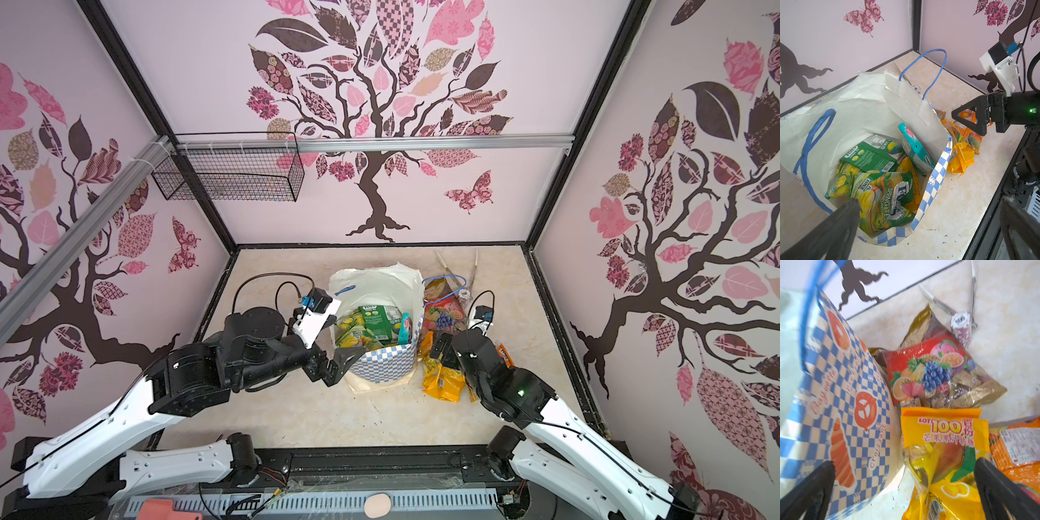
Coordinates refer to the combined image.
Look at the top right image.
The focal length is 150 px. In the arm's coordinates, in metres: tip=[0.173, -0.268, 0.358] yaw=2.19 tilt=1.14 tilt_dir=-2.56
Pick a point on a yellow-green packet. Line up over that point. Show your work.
Yellow-green packet: at (879, 198)
Where the gripper would land: (915, 237)
Error right in the picture ≈ -0.082 m
Error up in the picture ≈ 0.059 m
Picture right, in the arm's axes = (cos(yaw), sin(yaw)) = (cos(2.19), sin(2.19)) = (-0.580, 0.814)
Picture up, in the arm's axes = (-sin(yaw), cos(yaw)) = (-0.814, -0.580)
Move = error right × picture right + error up × picture up = -0.082 × (-0.580, 0.814) + 0.059 × (-0.814, -0.580) = (0.000, -0.101) m
Target = tip + move = (0.173, -0.268) + (0.000, -0.101) = (0.173, -0.369) m
Length of the move = √(0.000² + (-0.101)²) = 0.101 m
Lined up before the move (within 0.02 m)? 0.101 ≥ 0.02, so no
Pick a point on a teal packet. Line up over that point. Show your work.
Teal packet: at (915, 151)
Where the gripper would land: (915, 237)
Error right in the picture ≈ -0.009 m
Error up in the picture ≈ 0.149 m
Picture right, in the arm's axes = (cos(yaw), sin(yaw)) = (cos(2.19), sin(2.19)) = (-0.580, 0.814)
Picture up, in the arm's axes = (-sin(yaw), cos(yaw)) = (-0.814, -0.580)
Move = error right × picture right + error up × picture up = -0.009 × (-0.580, 0.814) + 0.149 × (-0.814, -0.580) = (-0.116, -0.094) m
Target = tip + move = (0.173, -0.268) + (-0.116, -0.094) = (0.057, -0.362) m
Length of the move = √((-0.116)² + (-0.094)²) = 0.149 m
Lined up before the move (within 0.02 m)? 0.149 ≥ 0.02, so no
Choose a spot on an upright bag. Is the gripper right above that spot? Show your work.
Upright bag: at (864, 105)
Where the gripper would land: (915, 237)
Error right in the picture ≈ -0.144 m
Error up in the picture ≈ 0.244 m
Picture right, in the arm's axes = (cos(yaw), sin(yaw)) = (cos(2.19), sin(2.19)) = (-0.580, 0.814)
Picture up, in the arm's axes = (-sin(yaw), cos(yaw)) = (-0.814, -0.580)
Move = error right × picture right + error up × picture up = -0.144 × (-0.580, 0.814) + 0.244 × (-0.814, -0.580) = (-0.115, -0.259) m
Target = tip + move = (0.173, -0.268) + (-0.115, -0.259) = (0.058, -0.527) m
Length of the move = √((-0.115)² + (-0.259)²) = 0.283 m
Lined up (within 0.02 m)? 0.283 ≥ 0.02, so no
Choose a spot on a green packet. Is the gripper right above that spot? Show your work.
Green packet: at (870, 155)
Where the gripper would land: (915, 237)
Error right in the picture ≈ -0.141 m
Error up in the picture ≈ 0.180 m
Picture right, in the arm's axes = (cos(yaw), sin(yaw)) = (cos(2.19), sin(2.19)) = (-0.580, 0.814)
Picture up, in the arm's axes = (-sin(yaw), cos(yaw)) = (-0.814, -0.580)
Move = error right × picture right + error up × picture up = -0.141 × (-0.580, 0.814) + 0.180 × (-0.814, -0.580) = (-0.065, -0.219) m
Target = tip + move = (0.173, -0.268) + (-0.065, -0.219) = (0.108, -0.487) m
Length of the move = √((-0.065)² + (-0.219)²) = 0.228 m
Lined up (within 0.02 m)? 0.228 ≥ 0.02, so no
